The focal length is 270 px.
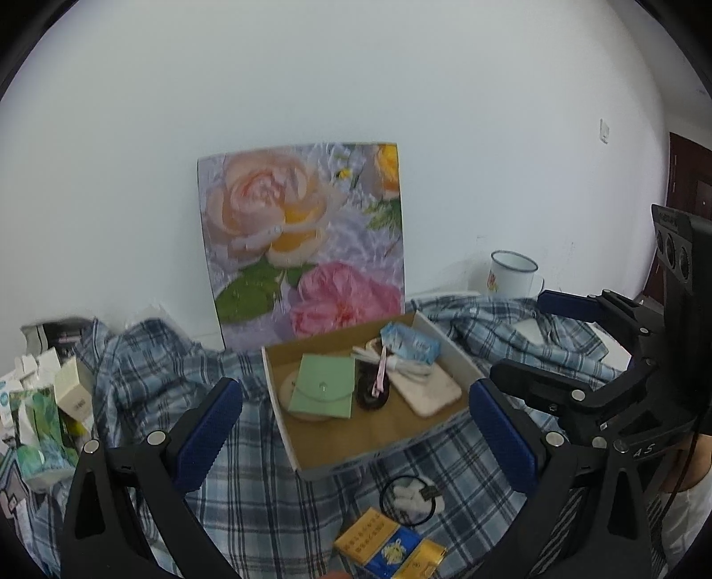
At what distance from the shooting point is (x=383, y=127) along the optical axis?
0.38m

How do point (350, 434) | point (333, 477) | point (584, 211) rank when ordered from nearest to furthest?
point (333, 477) < point (350, 434) < point (584, 211)

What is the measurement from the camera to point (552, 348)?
0.35m

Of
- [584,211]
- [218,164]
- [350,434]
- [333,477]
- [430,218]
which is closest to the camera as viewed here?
[333,477]

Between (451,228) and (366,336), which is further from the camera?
(451,228)

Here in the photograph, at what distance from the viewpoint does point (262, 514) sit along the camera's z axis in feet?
0.64

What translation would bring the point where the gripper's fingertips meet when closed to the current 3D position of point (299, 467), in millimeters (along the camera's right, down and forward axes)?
(-51, 116, 80)

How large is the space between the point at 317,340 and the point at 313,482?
7.56 inches

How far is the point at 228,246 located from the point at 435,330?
31.8cm

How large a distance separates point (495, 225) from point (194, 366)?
2.128 ft

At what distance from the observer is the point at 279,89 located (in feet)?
0.97

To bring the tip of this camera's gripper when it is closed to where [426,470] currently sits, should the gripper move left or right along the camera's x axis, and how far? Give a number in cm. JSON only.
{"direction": "right", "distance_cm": 7.4}

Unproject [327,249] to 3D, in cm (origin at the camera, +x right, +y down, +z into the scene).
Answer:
(-4.2, -7.5, 39.0)

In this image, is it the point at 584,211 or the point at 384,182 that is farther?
the point at 584,211

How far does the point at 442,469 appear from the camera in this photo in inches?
9.50

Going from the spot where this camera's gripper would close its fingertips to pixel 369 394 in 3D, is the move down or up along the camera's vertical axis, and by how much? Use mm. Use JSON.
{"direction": "down", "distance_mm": 74}

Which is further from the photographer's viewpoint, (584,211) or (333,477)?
(584,211)

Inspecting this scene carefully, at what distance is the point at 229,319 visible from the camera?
37.5cm

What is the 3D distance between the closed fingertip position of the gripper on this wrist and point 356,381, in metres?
0.21

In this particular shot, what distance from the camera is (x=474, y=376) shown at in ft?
1.04

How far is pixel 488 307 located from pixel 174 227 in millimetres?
546

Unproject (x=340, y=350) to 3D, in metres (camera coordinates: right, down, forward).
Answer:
(-0.023, 0.071, 0.395)

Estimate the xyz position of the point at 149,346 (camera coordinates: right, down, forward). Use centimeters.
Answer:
(-29.7, 6.5, 30.8)

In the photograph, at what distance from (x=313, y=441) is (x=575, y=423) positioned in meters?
0.26

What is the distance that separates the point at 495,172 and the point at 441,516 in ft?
2.00

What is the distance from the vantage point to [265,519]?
19.0 centimetres

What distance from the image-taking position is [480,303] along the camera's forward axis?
0.47 m
